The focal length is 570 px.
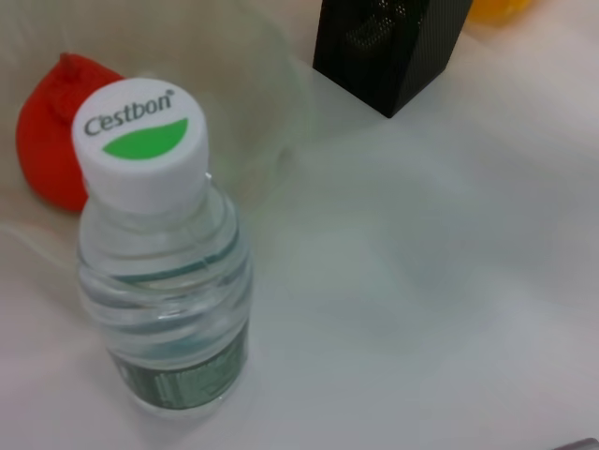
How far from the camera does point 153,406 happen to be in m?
0.256

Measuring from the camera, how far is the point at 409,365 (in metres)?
0.299

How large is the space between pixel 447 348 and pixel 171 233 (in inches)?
7.66

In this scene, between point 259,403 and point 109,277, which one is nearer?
point 109,277

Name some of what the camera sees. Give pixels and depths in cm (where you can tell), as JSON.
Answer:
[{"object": "orange", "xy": [496, 8]}, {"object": "black mesh pen holder", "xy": [393, 48]}, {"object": "bottle", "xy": [164, 281], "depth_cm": 17.6}]

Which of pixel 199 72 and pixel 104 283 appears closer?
pixel 104 283

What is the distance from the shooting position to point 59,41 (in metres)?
0.368

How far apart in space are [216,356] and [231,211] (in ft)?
0.201

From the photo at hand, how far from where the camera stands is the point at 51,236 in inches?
12.58

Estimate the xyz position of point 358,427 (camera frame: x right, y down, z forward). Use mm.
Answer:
(32, 98, 279)

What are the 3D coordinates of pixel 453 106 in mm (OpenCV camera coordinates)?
(113, -85, 405)

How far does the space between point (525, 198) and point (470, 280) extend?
0.076m

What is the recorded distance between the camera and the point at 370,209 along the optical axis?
1.149ft

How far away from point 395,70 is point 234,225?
211 millimetres

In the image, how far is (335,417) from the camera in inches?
11.08

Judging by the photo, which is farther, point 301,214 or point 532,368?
point 301,214

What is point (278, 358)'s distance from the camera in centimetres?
29.6

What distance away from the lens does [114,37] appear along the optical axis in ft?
1.236
